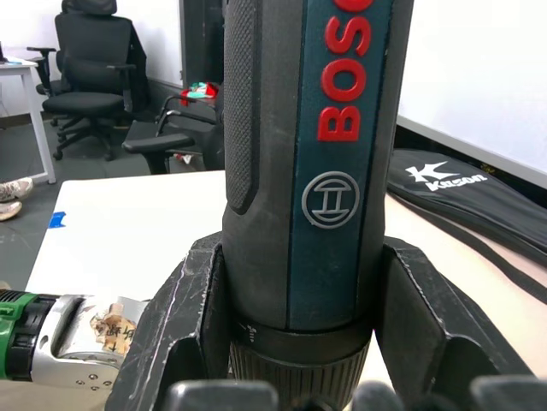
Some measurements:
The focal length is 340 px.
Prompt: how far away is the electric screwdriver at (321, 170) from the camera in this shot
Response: Around 6.2 centimetres

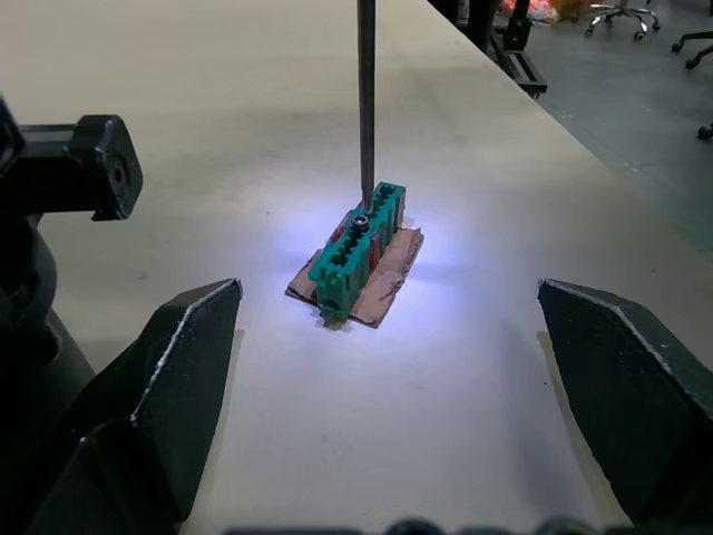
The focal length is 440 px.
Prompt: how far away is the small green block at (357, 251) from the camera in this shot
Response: Around 11.0 centimetres

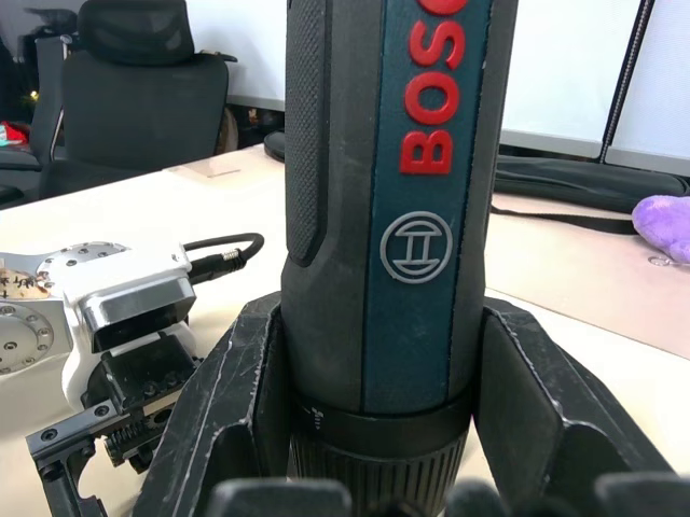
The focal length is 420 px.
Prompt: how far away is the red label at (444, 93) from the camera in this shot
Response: Around 6.1 centimetres

